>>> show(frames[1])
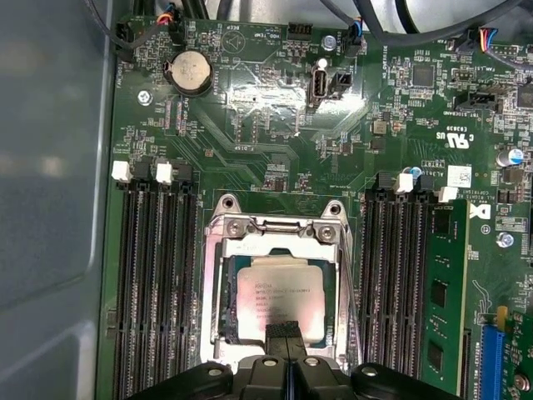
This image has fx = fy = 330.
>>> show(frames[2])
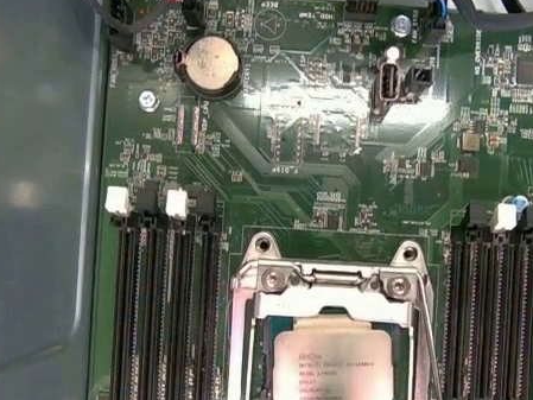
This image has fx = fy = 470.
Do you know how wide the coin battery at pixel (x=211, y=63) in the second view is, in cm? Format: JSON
{"estimate_cm": 2.2}
